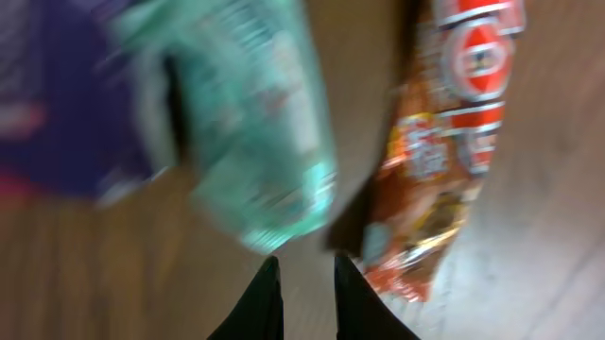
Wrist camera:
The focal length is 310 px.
Query: What left/right and up/down correction puts the blurred green packet @ (275,142) dead ahead of the jaws? Reply in plain English.
Result: Needs 0.9 cm left and 3.4 cm up to point at the blurred green packet @ (275,142).
Query: Relative to where the hand is now, is the glossy red snack packet @ (444,142) left or right? Reply in plain English.
Result: I'd say right.
Query: Along the gripper's forward direction, how far do the fingertips have left to the blurred green packet @ (275,142)? Reply in plain English.
Result: 3.3 cm.
Query: Quick check: fingertips to the glossy red snack packet @ (444,142), along the approach axis, how far? Reply in plain English.
Result: The glossy red snack packet @ (444,142) is 6.2 cm ahead.
